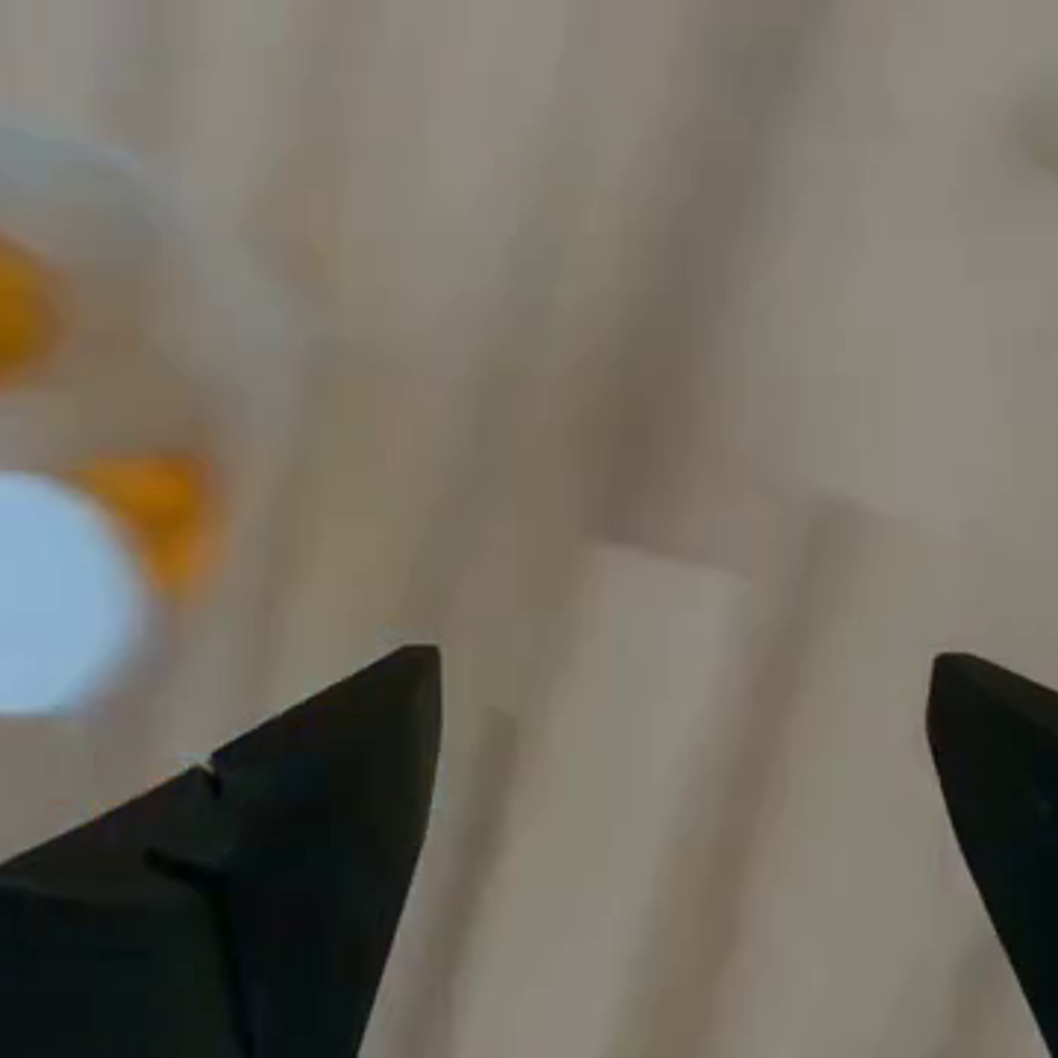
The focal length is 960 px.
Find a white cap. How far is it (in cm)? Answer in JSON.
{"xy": [1, 577], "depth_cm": 16.2}
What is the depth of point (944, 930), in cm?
26.2
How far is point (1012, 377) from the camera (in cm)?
23.3
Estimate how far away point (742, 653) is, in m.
0.244
